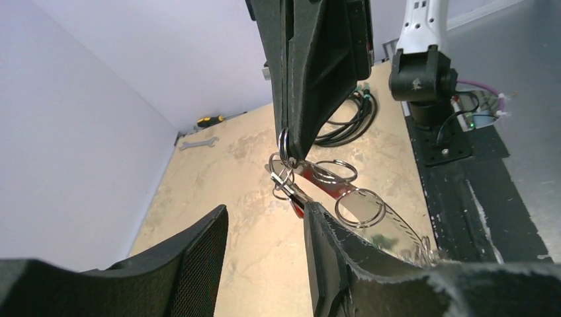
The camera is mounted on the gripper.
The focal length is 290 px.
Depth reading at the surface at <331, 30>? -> The surface at <331, 30> has a depth from the camera of 163 millimetres.
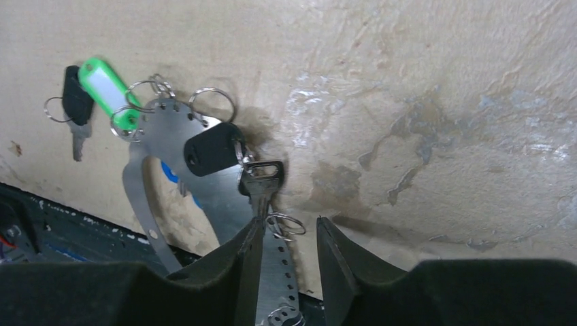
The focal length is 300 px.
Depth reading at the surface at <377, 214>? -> The surface at <377, 214> has a depth from the camera of 143 millimetres.
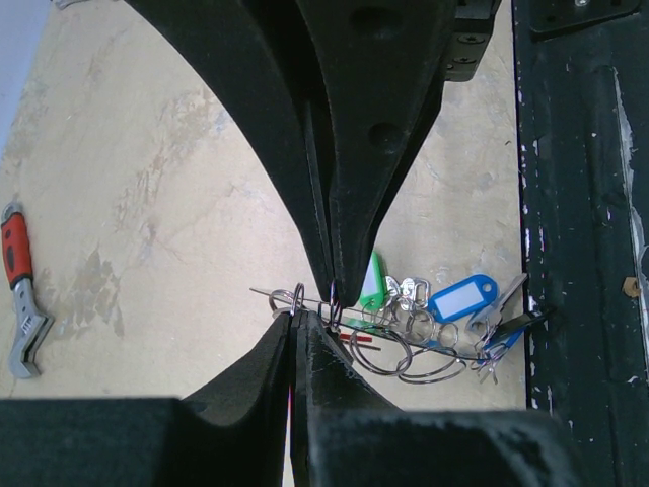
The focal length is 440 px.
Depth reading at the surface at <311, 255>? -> The surface at <311, 255> has a depth from the camera of 133 millimetres.
